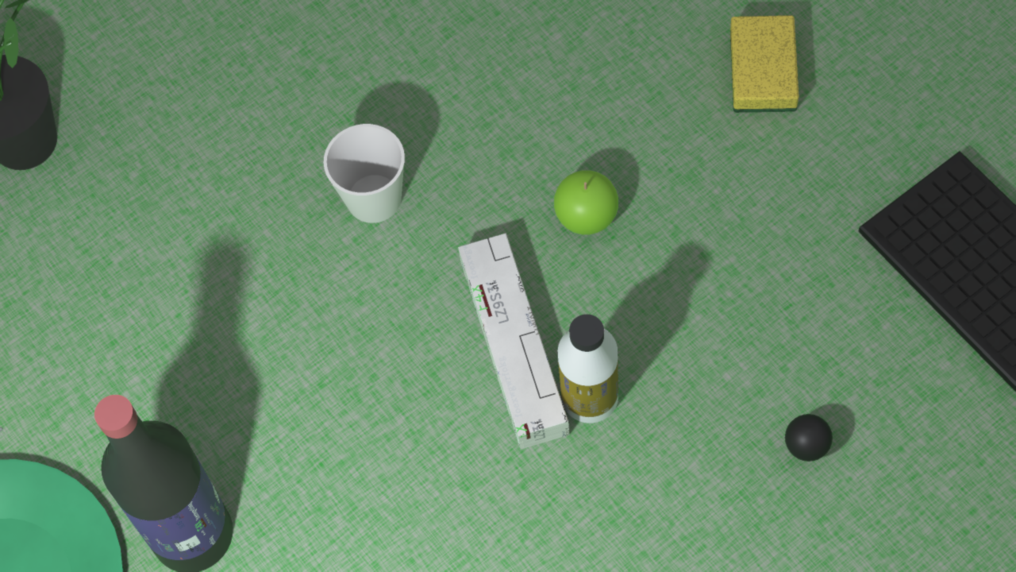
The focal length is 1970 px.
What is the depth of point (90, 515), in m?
1.791
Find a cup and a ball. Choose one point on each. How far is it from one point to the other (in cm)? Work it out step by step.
Cup: pixel (367, 171), depth ~ 193.5 cm
Ball: pixel (808, 437), depth ~ 176.0 cm
Difference in the image plane ~ 47.7 cm
Depth difference = 193.5 - 176.0 = 17.5 cm
Distance = sqrt(difference in the image plane**2 + depth difference**2) = sqrt(47.7**2 + 17.5**2) = 50.8 cm
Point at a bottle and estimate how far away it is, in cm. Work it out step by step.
Location: (588, 370)
Opposite edges: (558, 370), (618, 366)
Apparent span = sqrt((618 - 558)**2 + (370 - 366)**2) = 60 px
True span ~ 5.2 cm
Depth = focal length * true span / apparent span = 1970 * 5.2 / 60 = 170.7 cm
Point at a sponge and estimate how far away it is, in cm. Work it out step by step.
Location: (763, 63)
Opposite edges: (731, 65), (796, 62)
Apparent span = sqrt((796 - 731)**2 + (65 - 62)**2) = 65 px
True span ~ 6.4 cm
Depth = focal length * true span / apparent span = 1970 * 6.4 / 65 = 194.0 cm
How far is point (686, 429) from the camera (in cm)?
181.4
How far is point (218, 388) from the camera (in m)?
1.858
